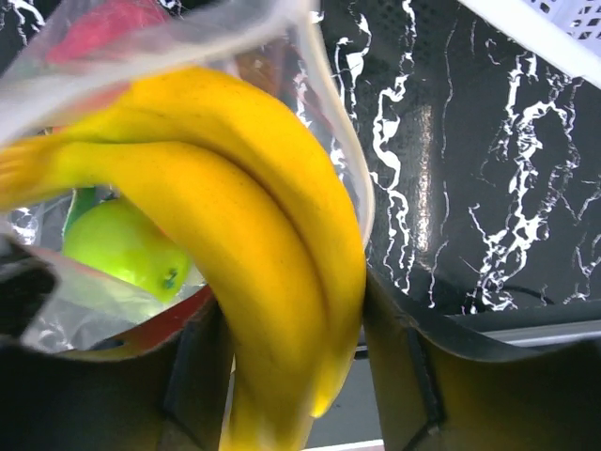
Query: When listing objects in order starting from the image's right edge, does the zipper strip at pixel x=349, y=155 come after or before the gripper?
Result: before
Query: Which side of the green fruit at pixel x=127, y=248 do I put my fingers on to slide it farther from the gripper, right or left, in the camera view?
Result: right
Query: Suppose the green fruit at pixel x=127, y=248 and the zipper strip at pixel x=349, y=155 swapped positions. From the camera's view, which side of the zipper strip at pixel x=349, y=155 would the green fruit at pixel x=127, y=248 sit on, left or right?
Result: right
